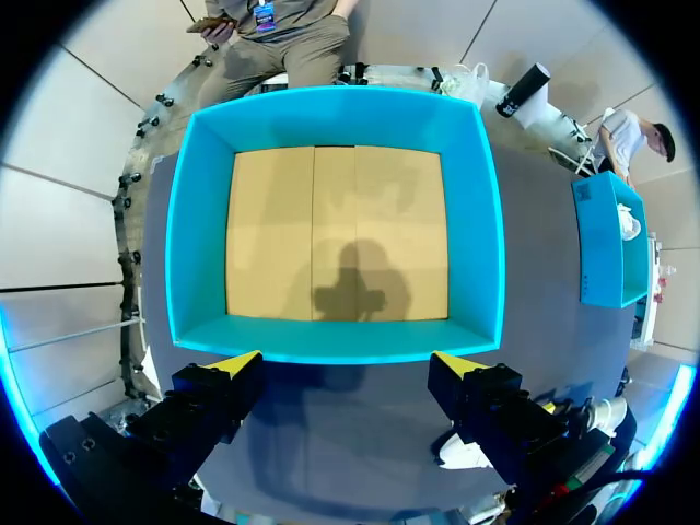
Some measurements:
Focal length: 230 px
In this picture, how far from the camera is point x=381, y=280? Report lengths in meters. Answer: Roughly 0.342 m
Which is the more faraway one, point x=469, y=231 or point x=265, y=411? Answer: Point x=265, y=411
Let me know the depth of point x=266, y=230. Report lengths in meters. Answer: Roughly 0.341 m
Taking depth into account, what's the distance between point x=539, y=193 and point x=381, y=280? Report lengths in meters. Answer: Roughly 0.399 m
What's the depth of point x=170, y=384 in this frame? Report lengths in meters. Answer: Roughly 0.343 m
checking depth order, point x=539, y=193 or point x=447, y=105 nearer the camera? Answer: Point x=447, y=105
